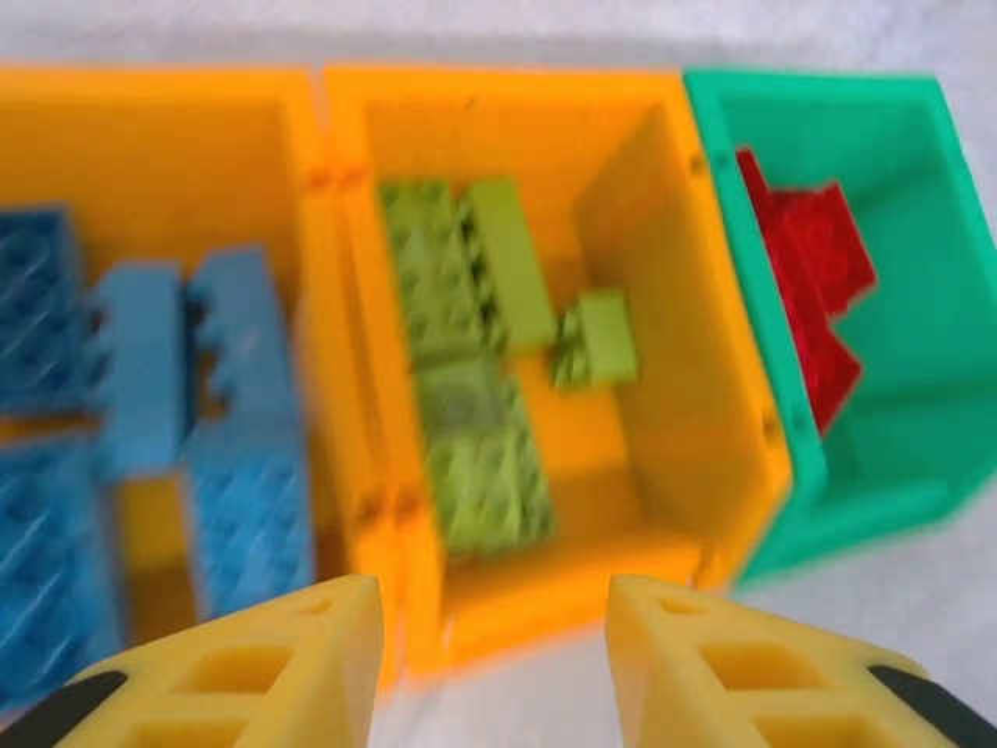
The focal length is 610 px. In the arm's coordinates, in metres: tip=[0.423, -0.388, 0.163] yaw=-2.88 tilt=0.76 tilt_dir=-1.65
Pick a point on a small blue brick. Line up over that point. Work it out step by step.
Small blue brick: at (246, 468)
Spot straight below the gripper: (416, 580)
Error right in the picture ≈ -0.043 m
Error up in the picture ≈ 0.028 m
Picture right, in the arm's axes = (cos(yaw), sin(yaw)) = (cos(-2.88), sin(-2.88)) = (-0.966, -0.259)
Picture up, in the arm's axes = (-sin(yaw), cos(yaw)) = (0.259, -0.966)
Move = error right × picture right + error up × picture up = -0.043 × (-0.966, -0.259) + 0.028 × (0.259, -0.966) = (0.049, -0.016) m
Goal = tip + move = (0.423, -0.388) + (0.049, -0.016) = (0.472, -0.404) m
Length of the move = √(0.049² + (-0.016)²) = 0.052 m
Lined up to begin with (within 0.02 m)? 0.052 ≥ 0.02, so no
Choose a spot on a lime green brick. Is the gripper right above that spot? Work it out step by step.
Lime green brick: at (517, 312)
Spot straight below the gripper: (416, 580)
Error right in the picture ≈ 0.042 m
Error up in the picture ≈ 0.087 m
Picture right, in the arm's axes = (cos(yaw), sin(yaw)) = (cos(-2.88), sin(-2.88)) = (-0.966, -0.259)
Picture up, in the arm's axes = (-sin(yaw), cos(yaw)) = (0.259, -0.966)
Move = error right × picture right + error up × picture up = 0.042 × (-0.966, -0.259) + 0.087 × (0.259, -0.966) = (-0.018, -0.095) m
Goal = tip + move = (0.423, -0.388) + (-0.018, -0.095) = (0.405, -0.483) m
Length of the move = √((-0.018)² + (-0.095)²) = 0.097 m
Lined up (within 0.02 m)? 0.097 ≥ 0.02, so no
